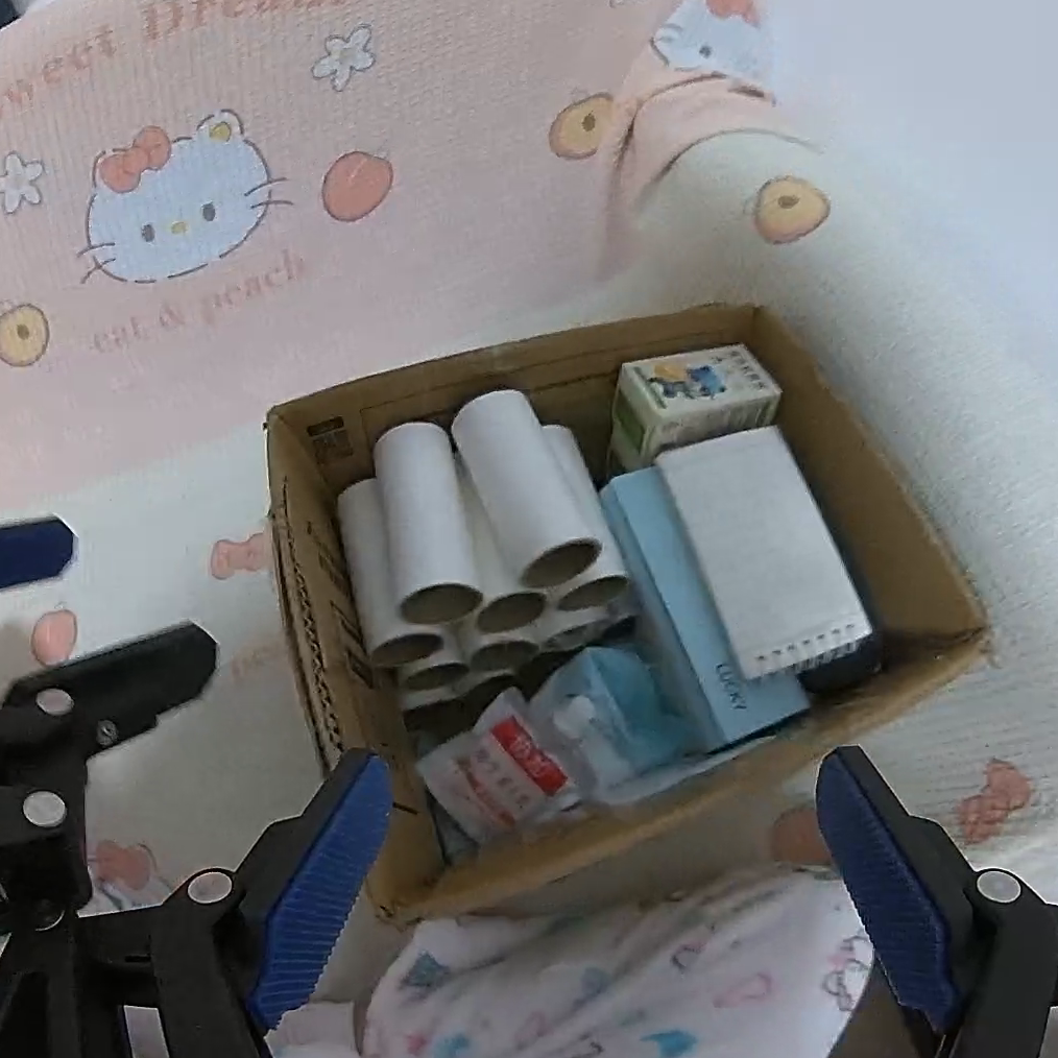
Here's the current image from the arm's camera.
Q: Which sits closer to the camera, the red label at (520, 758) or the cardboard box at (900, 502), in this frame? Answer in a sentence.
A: Measured from the camera, the closer of the red label at (520, 758) and the cardboard box at (900, 502) is the cardboard box.
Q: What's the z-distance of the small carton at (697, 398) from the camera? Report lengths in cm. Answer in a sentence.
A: From the viewpoint of this photo, the small carton at (697, 398) is 35.1 cm away.
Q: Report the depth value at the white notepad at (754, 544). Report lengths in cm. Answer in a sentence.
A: From the viewpoint of this photo, the white notepad at (754, 544) is 33.5 cm away.
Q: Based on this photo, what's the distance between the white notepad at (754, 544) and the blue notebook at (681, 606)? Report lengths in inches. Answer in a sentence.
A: A string stretched from the white notepad at (754, 544) to the blue notebook at (681, 606) would measure 2.0 in.
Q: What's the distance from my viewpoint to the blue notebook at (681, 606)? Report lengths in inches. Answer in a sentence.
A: The depth of the blue notebook at (681, 606) is 13.1 in.
